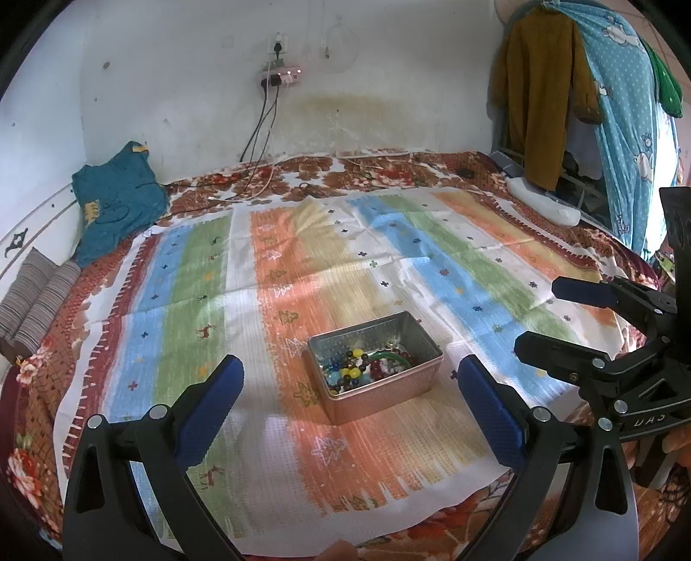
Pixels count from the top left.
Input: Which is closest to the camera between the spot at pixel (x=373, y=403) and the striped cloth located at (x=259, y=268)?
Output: The spot at pixel (x=373, y=403)
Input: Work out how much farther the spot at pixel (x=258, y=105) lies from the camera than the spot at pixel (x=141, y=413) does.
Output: 61.8cm
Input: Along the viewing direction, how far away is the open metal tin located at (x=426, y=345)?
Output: 32.0cm
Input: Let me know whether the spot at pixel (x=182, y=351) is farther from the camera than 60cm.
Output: No
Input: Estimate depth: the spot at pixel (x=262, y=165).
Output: 101.0cm
